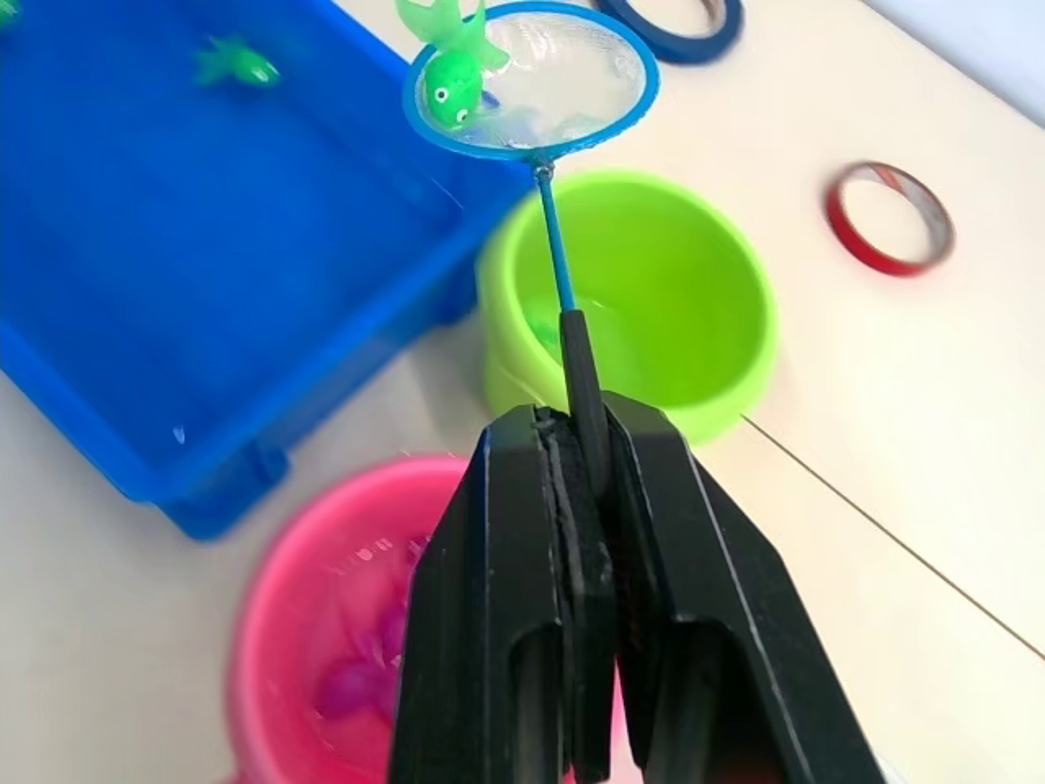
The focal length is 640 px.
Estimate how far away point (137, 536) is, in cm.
23.6
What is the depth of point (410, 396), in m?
0.29
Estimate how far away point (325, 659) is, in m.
0.22
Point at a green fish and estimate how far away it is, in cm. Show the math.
Position in the image: (234, 57)
Opposite edges: (200, 62), (270, 62)
Span in the image = 270 − 200 = 70 px
Physical span ≈ 3.8 cm
Distance = focal length × physical span ÷ span in the image = 640 × 3.8 ÷ 70 = 34.7 cm
